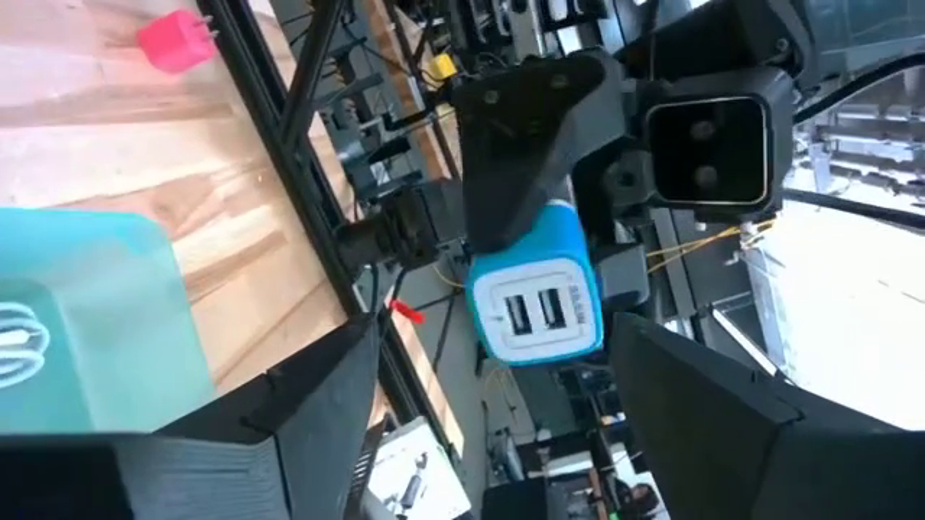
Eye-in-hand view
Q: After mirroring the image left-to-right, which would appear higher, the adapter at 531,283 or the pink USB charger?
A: the pink USB charger
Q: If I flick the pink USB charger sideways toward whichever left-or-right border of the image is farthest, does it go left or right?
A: right
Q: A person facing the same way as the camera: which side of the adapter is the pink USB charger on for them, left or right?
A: left
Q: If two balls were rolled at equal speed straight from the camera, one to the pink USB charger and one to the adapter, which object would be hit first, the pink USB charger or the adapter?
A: the adapter
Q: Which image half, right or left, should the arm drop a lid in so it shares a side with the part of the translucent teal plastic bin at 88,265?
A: left
